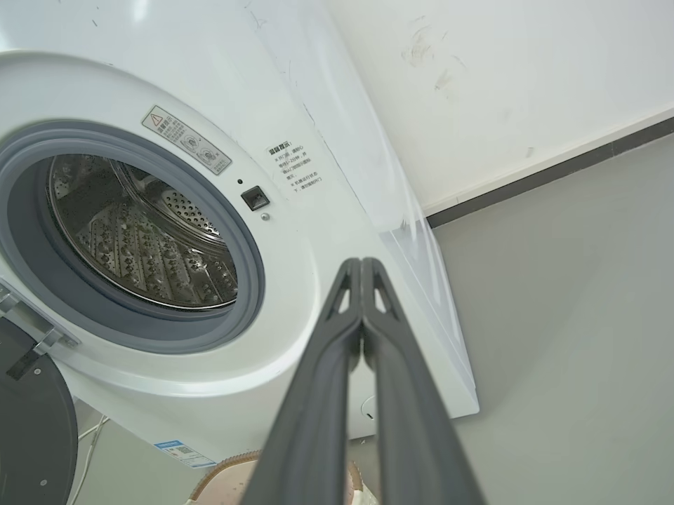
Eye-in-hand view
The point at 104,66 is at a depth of 28.9 cm.
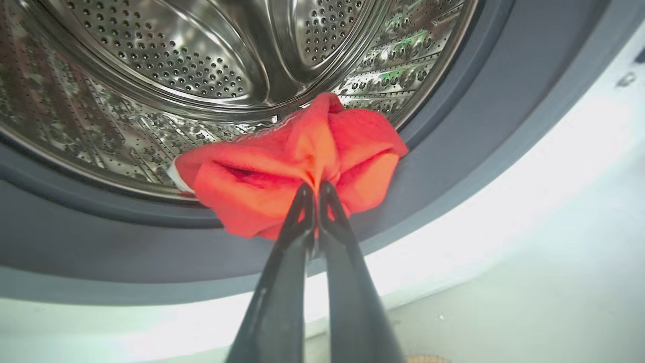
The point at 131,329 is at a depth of 19.9 cm.
